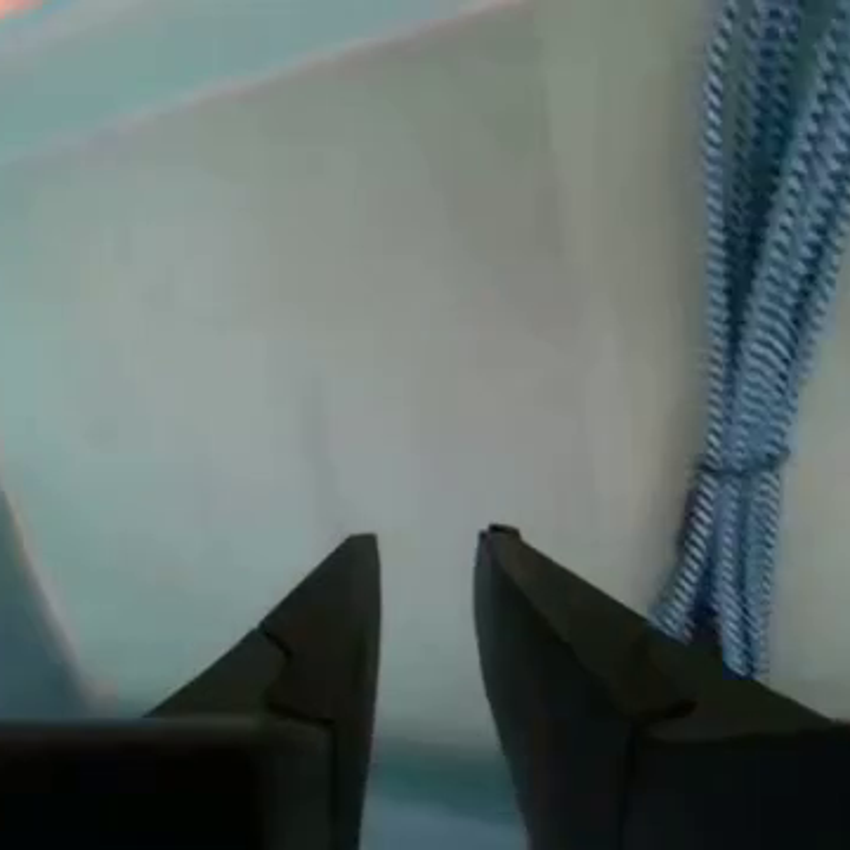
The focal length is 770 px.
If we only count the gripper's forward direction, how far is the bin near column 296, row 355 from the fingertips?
8.1 cm.

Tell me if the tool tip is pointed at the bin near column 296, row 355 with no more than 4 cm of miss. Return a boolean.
True

